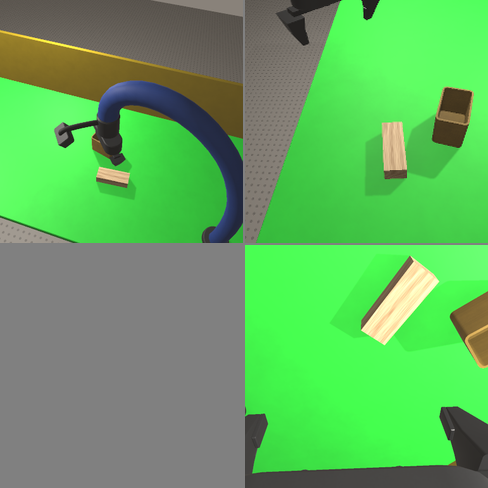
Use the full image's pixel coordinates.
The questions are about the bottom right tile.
Which sits further from the lens, the bin at (487, 314) or the surface at (274, 452)?

the surface at (274, 452)

Is it the case that the surface at (418, 363) is closer to the camera than the block at (398, 301)? Yes or no?

no

How far from the camera would you say the surface at (327, 460) is? (Unit: mm)

approx. 676 mm

What's the range from the camera to the surface at (365, 430)? (Unit: mm)

approx. 612 mm

Quick one: depth of the surface at (365, 450)? (Unit: mm)

approx. 655 mm

Depth reading at the surface at (375, 378)? (Unit: mm)

approx. 526 mm

What's the depth to the surface at (468, 353)? (Unit: mm)

approx. 494 mm

